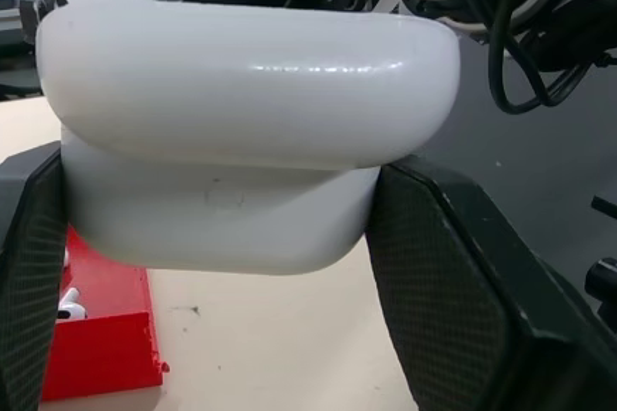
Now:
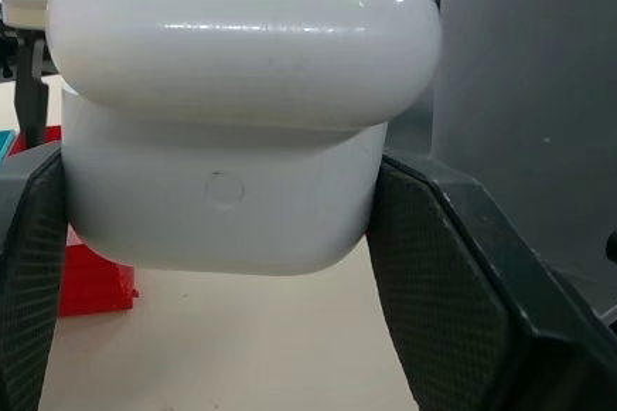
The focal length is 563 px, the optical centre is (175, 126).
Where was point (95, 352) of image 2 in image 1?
out of view
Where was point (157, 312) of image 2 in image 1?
[186, 384]
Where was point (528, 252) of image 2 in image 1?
on the gripper
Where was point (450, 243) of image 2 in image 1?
on the gripper
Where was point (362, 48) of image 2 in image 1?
moved
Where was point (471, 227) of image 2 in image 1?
on the gripper
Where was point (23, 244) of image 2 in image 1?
on the gripper
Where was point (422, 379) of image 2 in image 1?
on the gripper
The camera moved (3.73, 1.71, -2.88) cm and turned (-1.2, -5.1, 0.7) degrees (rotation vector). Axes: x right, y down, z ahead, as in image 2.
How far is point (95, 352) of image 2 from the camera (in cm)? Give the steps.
In image 1: out of view, so can't triangulate
Estimated depth ≈ 25.5 cm
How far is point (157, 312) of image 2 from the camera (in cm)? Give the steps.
In image 1: (186, 384)
Lens distortion: small
Without the rotation = (186, 384) rotated by (1.2, 5.1, -0.7) degrees = (239, 371)
Shift in x = 239 - 157 = 82 px
Pixels from centre = 239 - 175 = 64 px
Depth = (focal length * move right - pixels from centre * move ahead) / shift = (563 * 3.73 - 64 * (-2.88)) / 82 = (2099.99 - (-184.32)) / 82 = 2284.31 / 82 = 27.9 cm
